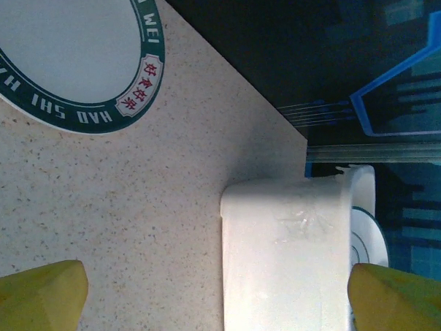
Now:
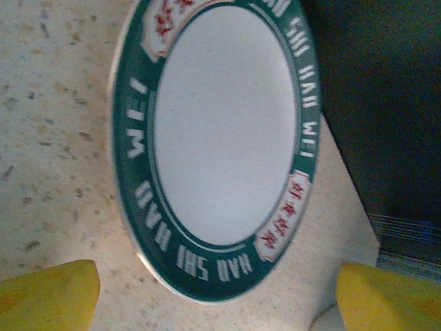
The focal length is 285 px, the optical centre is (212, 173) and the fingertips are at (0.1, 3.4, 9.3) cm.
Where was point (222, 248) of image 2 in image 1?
[81, 104]
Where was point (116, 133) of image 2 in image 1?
out of view
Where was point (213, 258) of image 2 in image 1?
[71, 108]
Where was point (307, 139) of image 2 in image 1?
[151, 28]
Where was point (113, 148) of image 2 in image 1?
out of view
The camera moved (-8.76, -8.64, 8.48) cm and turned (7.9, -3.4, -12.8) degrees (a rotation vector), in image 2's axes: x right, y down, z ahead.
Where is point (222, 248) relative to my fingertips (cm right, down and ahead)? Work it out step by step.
In image 1: (81, 104)
Lens distortion: small
With the camera's turn undone = (81, 104) rotated by (-7.9, 3.4, 12.8) degrees = (117, 121)
Shift in y = 121 − 248 = -127 px
Pixels from centre = 121 − 173 = -52 px
Depth = (focal length × move down − pixels from centre × move ahead) ÷ shift = (285 × (-8.64) − (-52) × 8.48) ÷ (-127) = (-2462.4 − (-440.96)) ÷ (-127) = -2021.44 ÷ (-127) = 15.9 cm
Right of the camera = (x − centre x) × depth ÷ focal length = (222 − 212) × 15.9 ÷ 285 = 0.6 cm
Down from the camera = (y − centre y) × depth ÷ focal length = (248 − 173) × 15.9 ÷ 285 = 4.2 cm
From the fingertips = (right, down, depth) − fingertips = (0.6, 4.2, 15.9) − (0.1, 3.4, 9.3) = (0.5, 0.8, 6.6) cm
Between the fingers? no
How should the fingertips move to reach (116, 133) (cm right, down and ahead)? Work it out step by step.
In image 1: out of view, so can't triangulate
Depth ≈ 9.0 cm
Right of the camera = (x − centre x) × depth ÷ focal length = (116 − 212) × 9.0 ÷ 285 = -3.0 cm
Down from the camera = (y − centre y) × depth ÷ focal length = (133 − 173) × 9.0 ÷ 285 = -1.3 cm
From the fingertips = (right, down, depth) − fingertips = (-3.0, -1.3, 9.0) − (0.1, 3.4, 9.3) = (-3.1, -4.7, -0.3) cm
Between the fingers? no
